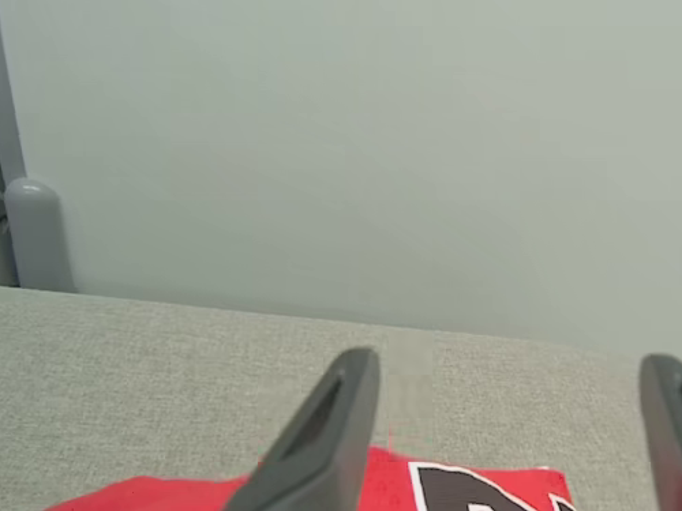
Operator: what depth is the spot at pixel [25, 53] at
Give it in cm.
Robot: Approximately 58.5 cm.
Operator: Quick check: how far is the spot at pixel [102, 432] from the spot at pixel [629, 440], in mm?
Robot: Best guess: 247 mm.
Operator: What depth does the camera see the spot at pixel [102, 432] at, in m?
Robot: Maybe 0.292 m.
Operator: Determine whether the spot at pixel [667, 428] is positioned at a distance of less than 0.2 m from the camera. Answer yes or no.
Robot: yes
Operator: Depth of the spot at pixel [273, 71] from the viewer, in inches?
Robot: Maybe 22.7 in.
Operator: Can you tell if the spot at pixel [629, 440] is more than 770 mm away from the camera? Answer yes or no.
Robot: no
